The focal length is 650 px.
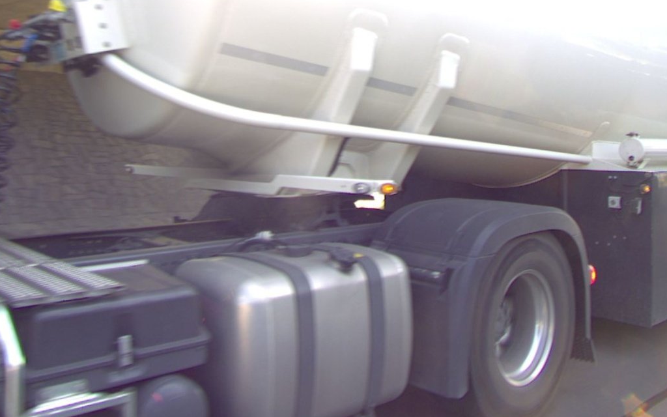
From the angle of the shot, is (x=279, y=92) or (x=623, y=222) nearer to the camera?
(x=279, y=92)

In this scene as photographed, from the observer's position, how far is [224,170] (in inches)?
172

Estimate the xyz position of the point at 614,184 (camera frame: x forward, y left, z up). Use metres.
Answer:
(4.92, -2.09, 0.18)

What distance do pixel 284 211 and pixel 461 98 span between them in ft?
4.93

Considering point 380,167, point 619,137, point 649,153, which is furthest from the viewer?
point 619,137

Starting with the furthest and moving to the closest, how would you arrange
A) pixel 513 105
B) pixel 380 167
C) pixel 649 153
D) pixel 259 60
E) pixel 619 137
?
1. pixel 619 137
2. pixel 649 153
3. pixel 513 105
4. pixel 380 167
5. pixel 259 60

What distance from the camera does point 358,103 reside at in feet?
11.2

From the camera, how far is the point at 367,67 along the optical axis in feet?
10.1

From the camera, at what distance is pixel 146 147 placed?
206cm

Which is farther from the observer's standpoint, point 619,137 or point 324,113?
point 619,137

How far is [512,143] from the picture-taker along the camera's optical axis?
4137mm

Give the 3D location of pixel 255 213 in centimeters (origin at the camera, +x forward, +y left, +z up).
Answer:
(497, 60, -3)

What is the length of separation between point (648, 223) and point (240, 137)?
122 inches

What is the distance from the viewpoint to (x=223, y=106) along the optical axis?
3.28 meters

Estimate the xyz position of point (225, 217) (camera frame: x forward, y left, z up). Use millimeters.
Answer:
(5071, 847, -64)

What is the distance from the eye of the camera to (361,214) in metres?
4.96

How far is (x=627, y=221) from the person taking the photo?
4869mm

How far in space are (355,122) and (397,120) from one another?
377 millimetres

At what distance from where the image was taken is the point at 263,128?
131 inches

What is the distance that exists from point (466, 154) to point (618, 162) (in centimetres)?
137

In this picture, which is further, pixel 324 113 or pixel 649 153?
pixel 649 153

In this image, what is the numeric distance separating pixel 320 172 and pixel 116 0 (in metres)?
2.01

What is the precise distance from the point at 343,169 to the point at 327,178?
0.53ft
